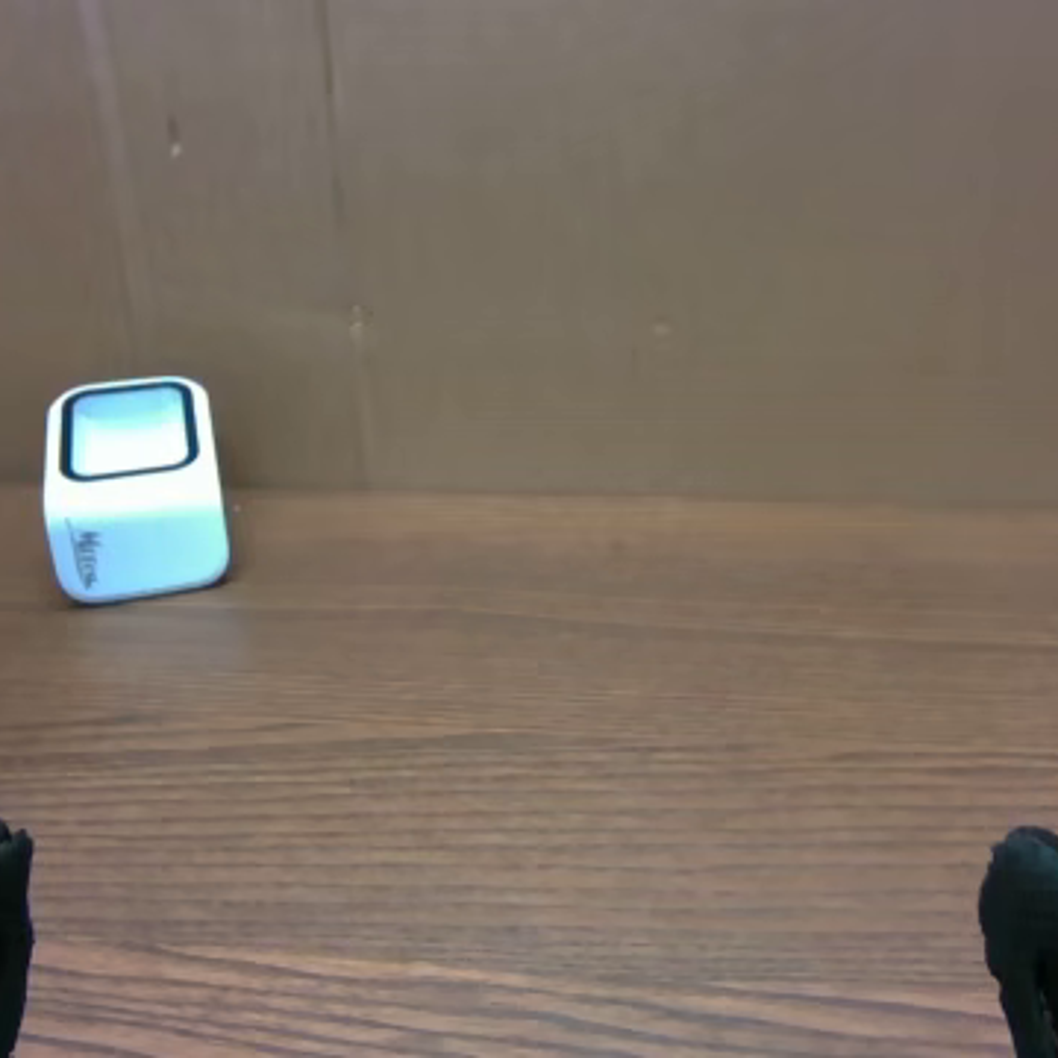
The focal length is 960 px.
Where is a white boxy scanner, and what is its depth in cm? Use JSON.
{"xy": [130, 480], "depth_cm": 50.6}
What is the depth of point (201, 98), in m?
0.557
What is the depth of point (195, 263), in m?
0.600
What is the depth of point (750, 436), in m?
0.615
